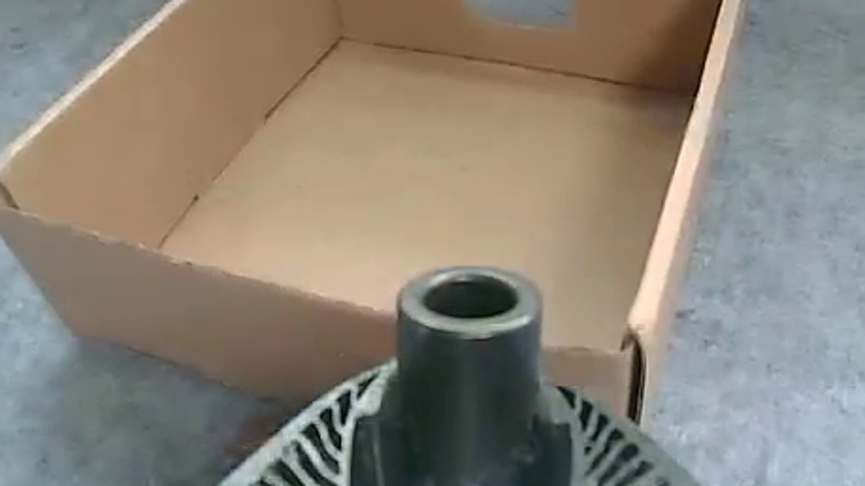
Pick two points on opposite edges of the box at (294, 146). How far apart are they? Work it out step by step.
True size ≈ 18.5 cm
Opposite edges: (40, 119), (694, 190)
Apparent size = √((694 - 40)² + (190 - 119)²) = 658 px
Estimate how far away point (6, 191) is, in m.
0.235
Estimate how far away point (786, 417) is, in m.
0.251
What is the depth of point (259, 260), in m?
0.305
